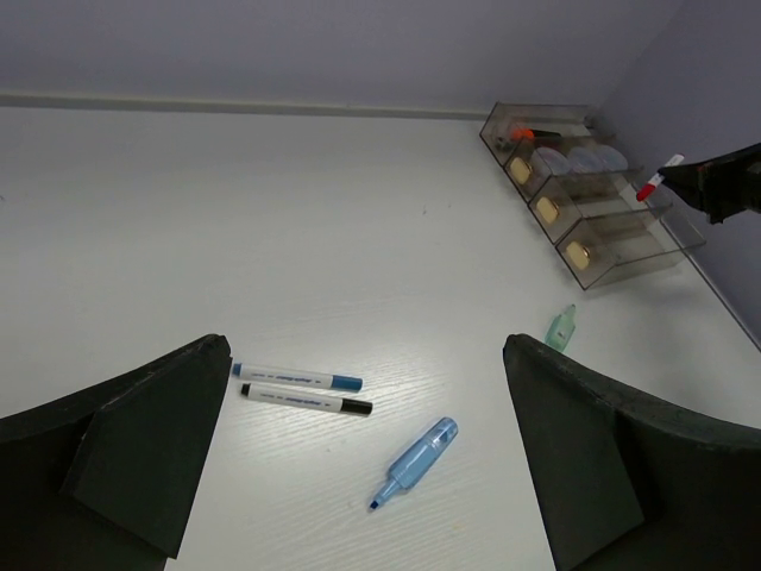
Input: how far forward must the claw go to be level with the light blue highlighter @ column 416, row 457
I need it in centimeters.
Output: about 6.8 cm
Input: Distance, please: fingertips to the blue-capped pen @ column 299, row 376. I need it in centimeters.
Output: about 30.5 cm
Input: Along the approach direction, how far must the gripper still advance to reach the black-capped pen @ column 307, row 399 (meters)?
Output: about 0.112 m
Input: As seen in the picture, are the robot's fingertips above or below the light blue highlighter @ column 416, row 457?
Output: above
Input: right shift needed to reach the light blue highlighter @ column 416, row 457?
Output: yes
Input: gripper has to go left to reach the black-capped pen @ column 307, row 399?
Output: yes
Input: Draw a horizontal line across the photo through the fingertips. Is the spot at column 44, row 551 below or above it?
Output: below
